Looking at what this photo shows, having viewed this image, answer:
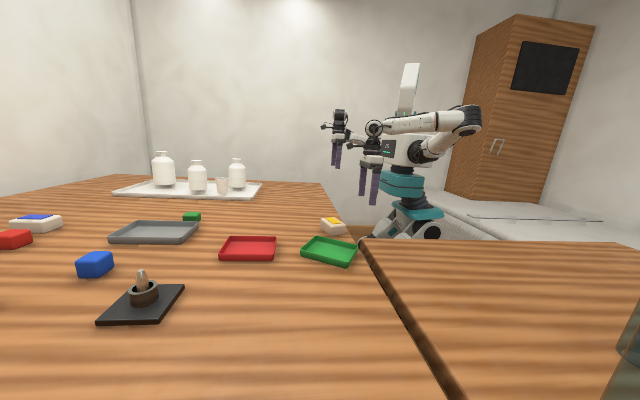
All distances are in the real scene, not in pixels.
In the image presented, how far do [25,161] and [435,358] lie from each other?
82.71 inches

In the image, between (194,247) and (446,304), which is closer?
(446,304)

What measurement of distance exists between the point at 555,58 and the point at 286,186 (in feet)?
8.914

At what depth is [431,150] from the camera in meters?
0.968

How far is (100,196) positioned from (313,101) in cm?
190.8

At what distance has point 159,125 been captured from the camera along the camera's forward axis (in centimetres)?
229.0

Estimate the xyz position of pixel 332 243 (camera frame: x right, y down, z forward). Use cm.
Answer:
(4.4, 15.4, 80.6)

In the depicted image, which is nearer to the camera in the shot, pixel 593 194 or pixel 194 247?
pixel 194 247

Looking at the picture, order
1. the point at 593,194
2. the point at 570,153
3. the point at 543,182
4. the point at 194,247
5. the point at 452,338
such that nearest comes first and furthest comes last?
the point at 452,338
the point at 194,247
the point at 593,194
the point at 570,153
the point at 543,182

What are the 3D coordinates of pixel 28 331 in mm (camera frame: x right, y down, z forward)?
(-513, 232, 401)

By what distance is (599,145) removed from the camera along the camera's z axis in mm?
2022

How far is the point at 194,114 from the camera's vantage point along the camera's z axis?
90.50 inches

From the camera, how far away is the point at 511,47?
2.040 m

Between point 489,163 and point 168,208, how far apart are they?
9.060 feet

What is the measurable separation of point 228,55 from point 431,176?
2557 mm

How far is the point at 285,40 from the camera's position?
2.219 m

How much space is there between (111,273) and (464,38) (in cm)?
332.3

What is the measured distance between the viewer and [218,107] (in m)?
2.306

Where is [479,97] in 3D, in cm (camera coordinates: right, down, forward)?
(163.4, -105.0, 233.5)

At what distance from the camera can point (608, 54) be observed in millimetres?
1985

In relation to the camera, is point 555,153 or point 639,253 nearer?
point 639,253

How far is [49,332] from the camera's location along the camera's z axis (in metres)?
0.402

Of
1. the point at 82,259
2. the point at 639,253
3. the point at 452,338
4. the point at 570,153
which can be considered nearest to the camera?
the point at 452,338
